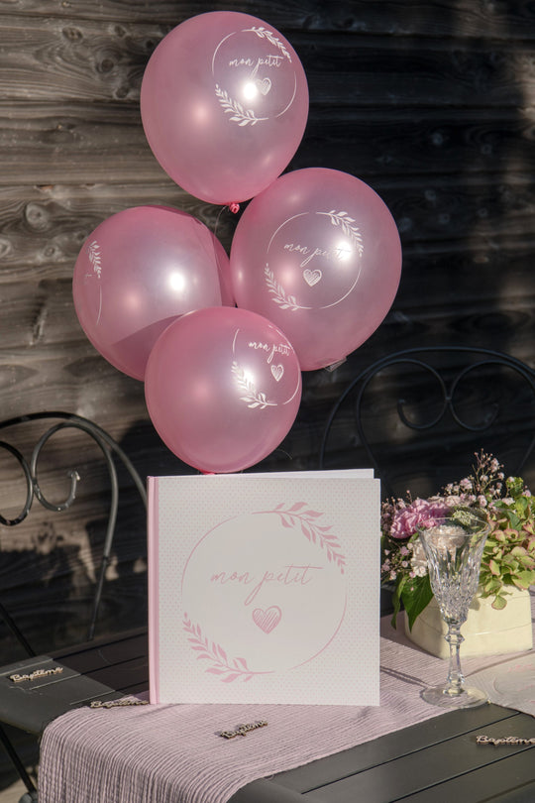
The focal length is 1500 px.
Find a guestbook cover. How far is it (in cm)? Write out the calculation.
Location: (265, 588)
Edge pixels: (150, 631), (377, 544)
Apparent size = sqrt((377 - 150)^2 + (631 - 544)^2) = 243 px
Actual size ≈ 25.3 cm
Depth = focal length * actual size / apparent size = 1500 * 25.3 / 243 = 156.2 cm
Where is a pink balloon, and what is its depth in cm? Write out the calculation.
Location: (317, 263)
Edge pixels: (303, 170), (331, 364)
Apparent size = sqrt((331 - 303)^2 + (364 - 170)^2) = 196 px
Actual size ≈ 22.2 cm
Depth = focal length * actual size / apparent size = 1500 * 22.2 / 196 = 169.9 cm
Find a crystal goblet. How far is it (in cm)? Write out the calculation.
Location: (455, 594)
Edge pixels: (453, 707), (457, 511)
Apparent size = sqrt((457 - 453)^2 + (707 - 511)^2) = 196 px
Actual size ≈ 20.2 cm
Depth = focal length * actual size / apparent size = 1500 * 20.2 / 196 = 154.6 cm
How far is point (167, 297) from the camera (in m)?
1.679
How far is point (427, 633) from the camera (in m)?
1.677
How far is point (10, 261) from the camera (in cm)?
224.1
